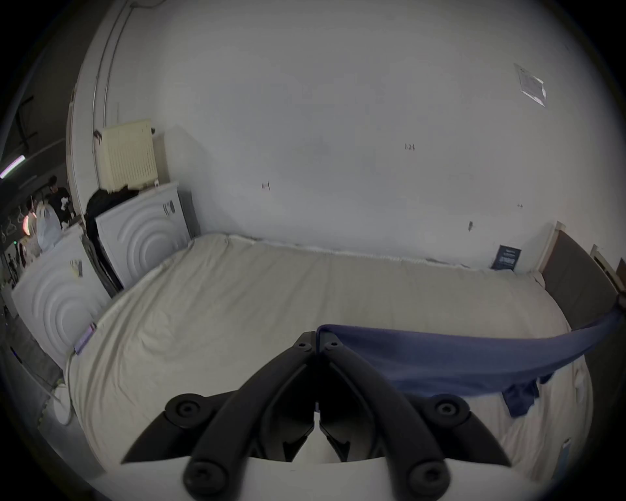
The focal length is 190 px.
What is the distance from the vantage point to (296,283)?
60.7 centimetres

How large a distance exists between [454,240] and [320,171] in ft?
2.211

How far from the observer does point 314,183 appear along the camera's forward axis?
2.527 feet

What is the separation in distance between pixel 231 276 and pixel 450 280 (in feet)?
2.709

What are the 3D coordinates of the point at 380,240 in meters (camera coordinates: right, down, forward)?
(0.305, -0.050, 0.801)

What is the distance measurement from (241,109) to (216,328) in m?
0.923

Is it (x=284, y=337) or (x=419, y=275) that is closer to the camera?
(x=284, y=337)

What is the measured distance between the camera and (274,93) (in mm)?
601

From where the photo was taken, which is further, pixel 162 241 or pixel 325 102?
pixel 162 241

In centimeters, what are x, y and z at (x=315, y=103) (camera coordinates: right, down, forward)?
(0.8, -58.8, 58.8)

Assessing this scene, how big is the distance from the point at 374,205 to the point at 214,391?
816mm

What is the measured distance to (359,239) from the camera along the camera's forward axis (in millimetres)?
833

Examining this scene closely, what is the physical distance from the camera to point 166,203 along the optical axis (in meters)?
0.838

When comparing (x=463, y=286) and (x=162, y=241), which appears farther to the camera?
(x=162, y=241)

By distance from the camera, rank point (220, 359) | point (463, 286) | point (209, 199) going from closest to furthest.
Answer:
point (220, 359) → point (463, 286) → point (209, 199)

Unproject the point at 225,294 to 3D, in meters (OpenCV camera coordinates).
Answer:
(-0.289, 0.142, 0.554)

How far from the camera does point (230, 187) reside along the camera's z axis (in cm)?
91.9

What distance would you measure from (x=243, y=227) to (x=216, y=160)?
42.5 centimetres

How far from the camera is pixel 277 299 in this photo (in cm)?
54.2

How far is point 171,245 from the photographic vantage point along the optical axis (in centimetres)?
91.8

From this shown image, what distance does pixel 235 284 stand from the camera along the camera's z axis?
59.8 centimetres

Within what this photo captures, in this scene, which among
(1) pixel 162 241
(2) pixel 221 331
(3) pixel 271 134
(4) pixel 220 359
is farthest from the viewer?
(1) pixel 162 241

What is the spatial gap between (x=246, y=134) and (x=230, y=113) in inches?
6.45
